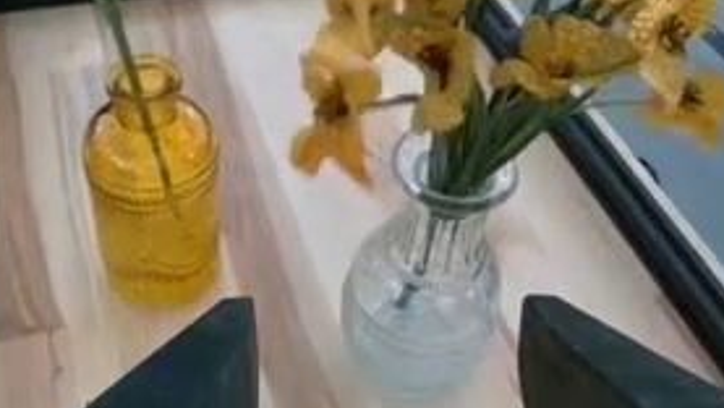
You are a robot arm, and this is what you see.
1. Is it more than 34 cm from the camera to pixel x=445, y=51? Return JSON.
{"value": false}
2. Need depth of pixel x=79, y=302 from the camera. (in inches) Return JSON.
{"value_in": 17.2}
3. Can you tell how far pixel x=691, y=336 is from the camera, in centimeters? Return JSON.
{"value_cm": 46.2}
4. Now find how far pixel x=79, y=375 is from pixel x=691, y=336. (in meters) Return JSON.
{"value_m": 0.319}
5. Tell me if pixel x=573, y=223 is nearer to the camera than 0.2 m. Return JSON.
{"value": false}
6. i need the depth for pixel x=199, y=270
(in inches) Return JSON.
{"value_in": 17.1}
